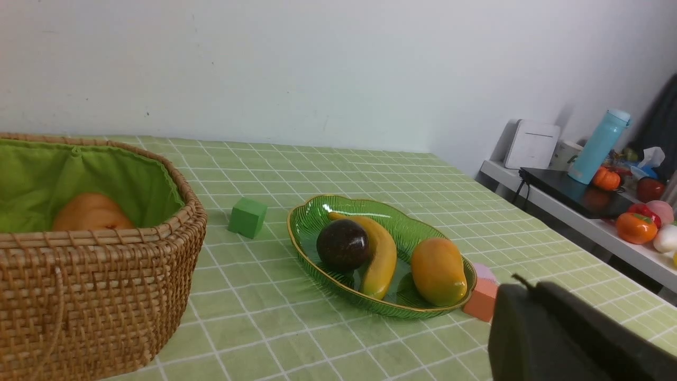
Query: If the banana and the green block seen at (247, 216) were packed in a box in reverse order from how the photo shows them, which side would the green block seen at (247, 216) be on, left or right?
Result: Right.
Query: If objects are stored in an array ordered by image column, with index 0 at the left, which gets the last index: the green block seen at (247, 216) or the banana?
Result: The banana.
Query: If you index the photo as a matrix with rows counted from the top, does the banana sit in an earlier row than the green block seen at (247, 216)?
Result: No.
